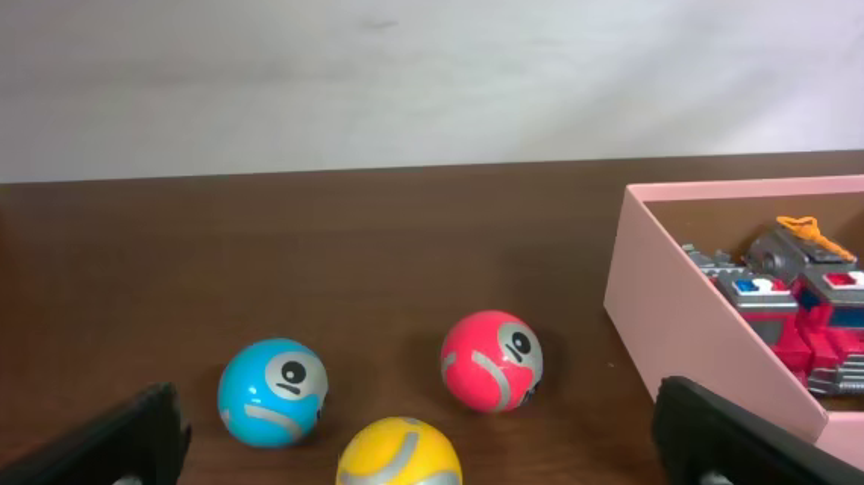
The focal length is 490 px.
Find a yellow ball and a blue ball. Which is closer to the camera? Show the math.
Yellow ball: pixel (397, 463), depth ≈ 20.9 cm
Blue ball: pixel (273, 390), depth ≈ 25.1 cm
Comparison: 20.9 < 25.1
Closer to the camera: yellow ball
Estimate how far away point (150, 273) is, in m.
0.441
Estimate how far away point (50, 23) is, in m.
0.535
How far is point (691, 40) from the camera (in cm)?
55.2
